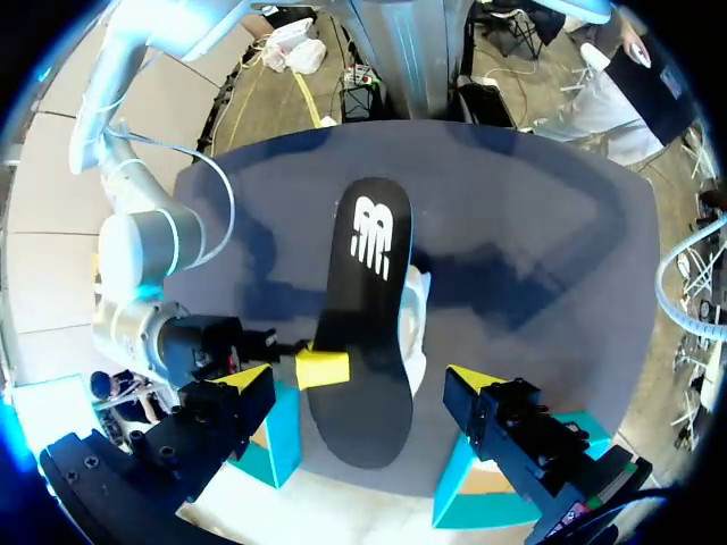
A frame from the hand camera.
Query: What's the distance to point column 275, row 101 from the camera position?
Result: Approximately 57.1 inches.
Query: What's the distance to point column 457, row 315 from the camera position?
Result: Approximately 17.2 inches.
Query: What's the distance to point column 185, row 125 from the camera position?
Result: Approximately 54.7 inches.
Query: What's the distance to point column 316, row 296 from the camera position?
Result: Approximately 20.4 inches.
